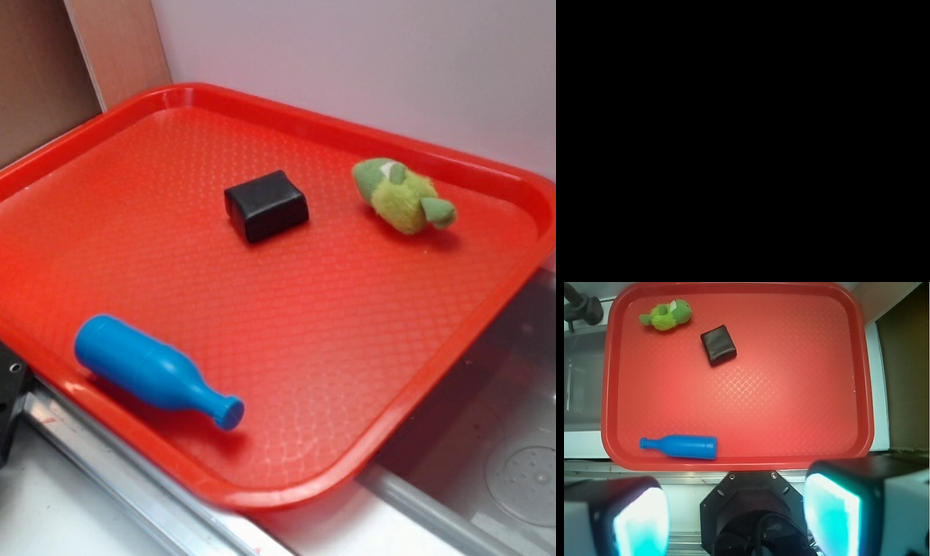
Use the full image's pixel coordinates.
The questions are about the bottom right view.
What gripper opening do I need for the black block at <718, 344>?
[A] 27 millimeters
[B] 44 millimeters
[C] 16 millimeters
=> [B]
The blue bottle at <682, 446> is how far from the camera?
[A] 31 millimeters
[B] 274 millimeters
[C] 64 millimeters
[D] 132 millimeters
=> [B]
In this picture, how far from the camera is the black block at <718, 344>?
[A] 83 millimeters
[B] 191 millimeters
[C] 290 millimeters
[D] 126 millimeters
=> [C]
